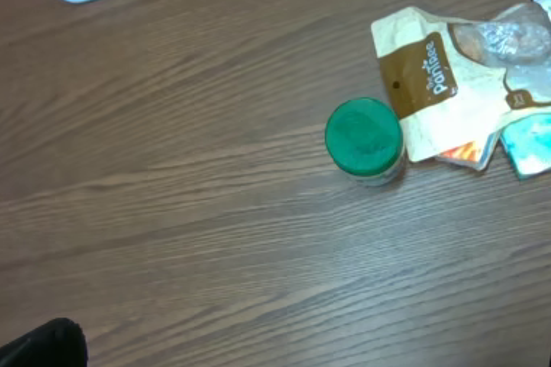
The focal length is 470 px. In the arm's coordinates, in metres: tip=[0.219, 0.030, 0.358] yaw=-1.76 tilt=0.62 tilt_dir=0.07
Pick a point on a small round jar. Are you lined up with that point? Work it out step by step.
Small round jar: at (364, 139)
Where the gripper would land if lowered straight down: (398, 273)
Error right in the picture ≈ -0.025 m
Error up in the picture ≈ 0.113 m
Picture right, in the arm's axes = (cos(yaw), sin(yaw)) = (cos(-1.76), sin(-1.76)) = (-0.188, -0.982)
Picture up, in the arm's axes = (-sin(yaw), cos(yaw)) = (0.982, -0.188)
Move = error right * picture right + error up * picture up = -0.025 * (-0.188, -0.982) + 0.113 * (0.982, -0.188) = (0.116, 0.003) m
New position = tip + move = (0.219, 0.030) + (0.116, 0.003) = (0.335, 0.033) m
Length of the move = sqrt(0.116^2 + 0.003^2) = 0.116 m
Lined up (within 0.02 m)? 0.116 >= 0.02, so no
